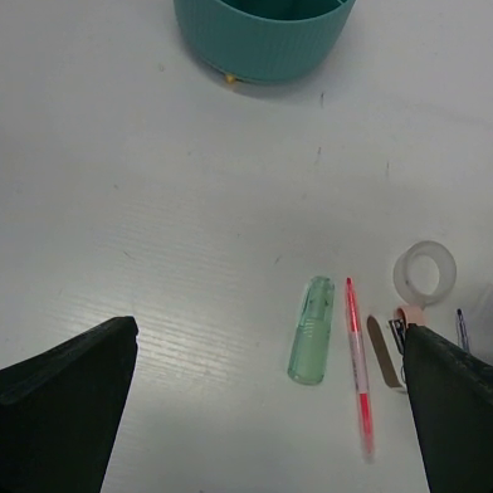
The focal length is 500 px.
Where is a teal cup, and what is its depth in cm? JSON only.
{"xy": [263, 27], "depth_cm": 34.8}
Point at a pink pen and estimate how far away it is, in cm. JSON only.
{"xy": [355, 332], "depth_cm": 39.6}
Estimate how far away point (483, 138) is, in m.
0.47
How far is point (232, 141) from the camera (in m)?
0.42
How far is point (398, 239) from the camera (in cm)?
42.7
